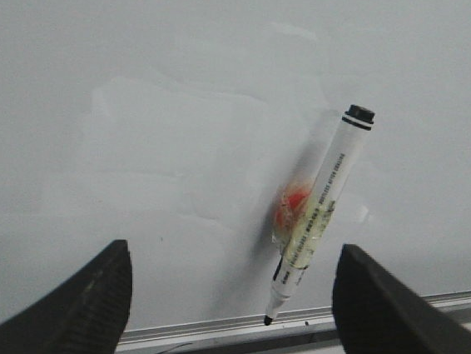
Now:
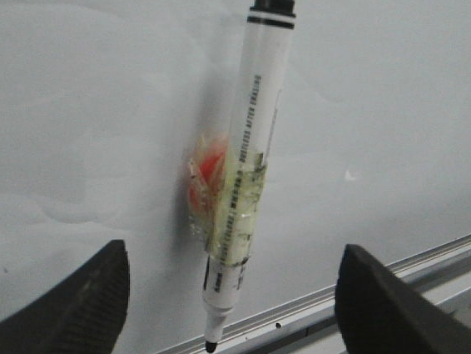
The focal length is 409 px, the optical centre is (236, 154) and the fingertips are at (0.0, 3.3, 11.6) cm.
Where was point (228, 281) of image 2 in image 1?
[293, 278]
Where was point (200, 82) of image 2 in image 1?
[301, 147]
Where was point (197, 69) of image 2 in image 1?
[302, 139]
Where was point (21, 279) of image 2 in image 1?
[170, 247]
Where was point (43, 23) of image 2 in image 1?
[225, 103]
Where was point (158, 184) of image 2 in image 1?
[258, 205]
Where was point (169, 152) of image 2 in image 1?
[270, 186]
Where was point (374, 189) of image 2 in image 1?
[397, 238]
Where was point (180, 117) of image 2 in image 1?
[284, 166]
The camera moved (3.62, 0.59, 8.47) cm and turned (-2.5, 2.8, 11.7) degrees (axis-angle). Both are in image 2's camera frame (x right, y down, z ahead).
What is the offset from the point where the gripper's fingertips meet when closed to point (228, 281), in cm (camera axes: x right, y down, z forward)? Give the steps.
In image 1: (293, 278)
Lens distortion: small
With the camera's turn undone = (293, 278) rotated by (2.5, -2.8, -11.7) degrees = (294, 246)
Parallax in x = 294 - 228 = 66 px
Pixels from centre = 294 - 236 = 58 px
Depth = (focal length * move right - pixels from centre * move ahead) / parallax = (409 * 3.62 - 58 * 8.47) / 66 = (1480.58 - 491.26) / 66 = 989.32 / 66 = 15.0 cm
Right of the camera = (x - centre x) * depth / focal length = (228 - 236) * 15.0 / 409 = -0.3 cm
Down from the camera = (y - centre y) * depth / focal length = (281 - 154) * 15.0 / 409 = 4.7 cm
Offset = (right, down, depth) - fingertips = (-0.3, 4.7, 15.0) - (0.0, 3.3, 11.6) = (-0.3, 1.4, 3.4) cm
Between the fingers? no
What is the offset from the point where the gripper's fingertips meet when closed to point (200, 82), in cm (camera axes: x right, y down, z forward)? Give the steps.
In image 1: (301, 147)
Lens distortion: small
With the camera's turn undone = (301, 147) rotated by (2.5, -2.8, -11.7) degrees = (276, 118)
Parallax in x = 276 - 200 = 76 px
Pixels from centre = 276 - 236 = 40 px
Depth = (focal length * move right - pixels from centre * move ahead) / parallax = (409 * 3.62 - 40 * 8.47) / 76 = (1480.58 - 338.8) / 76 = 1141.78 / 76 = 15.0 cm
Right of the camera = (x - centre x) * depth / focal length = (200 - 236) * 15.0 / 409 = -1.3 cm
Down from the camera = (y - centre y) * depth / focal length = (82 - 154) * 15.0 / 409 = -2.6 cm
Offset = (right, down, depth) - fingertips = (-1.3, -2.6, 15.0) - (0.0, 3.3, 11.6) = (-1.3, -5.9, 3.4) cm
Between the fingers? no
